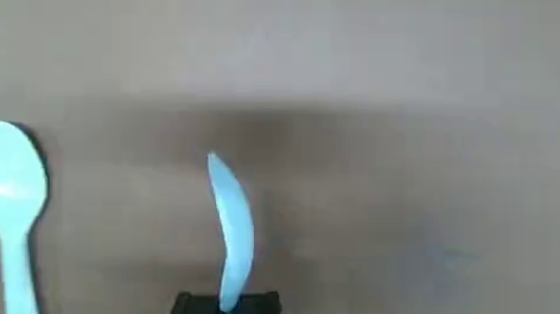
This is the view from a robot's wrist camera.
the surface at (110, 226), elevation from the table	0.0 cm.
